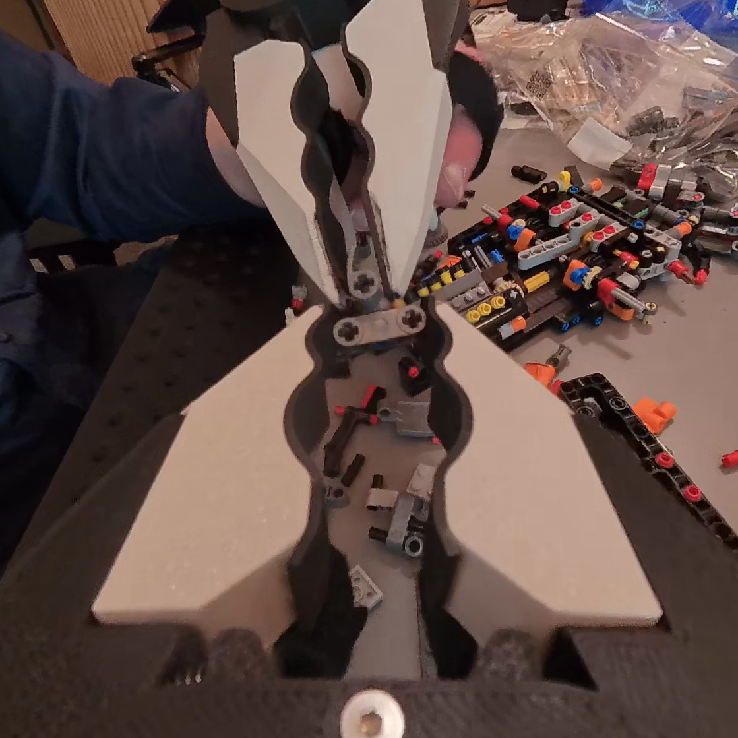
Prompt: Tell me the distance from the viewpoint to the spot at pixel (230, 339). Answer in cm. Format: JSON
Response: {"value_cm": 29.9}

Prompt: What's the z-distance of the spot at pixel (132, 88) from the camera? Answer in cm. Format: JSON
Response: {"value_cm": 35.1}

Prompt: Find which of the spot at pixel (97, 454) and the spot at pixel (464, 636) lies farther from the camera. Format: JSON
Response: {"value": "spot at pixel (97, 454)"}

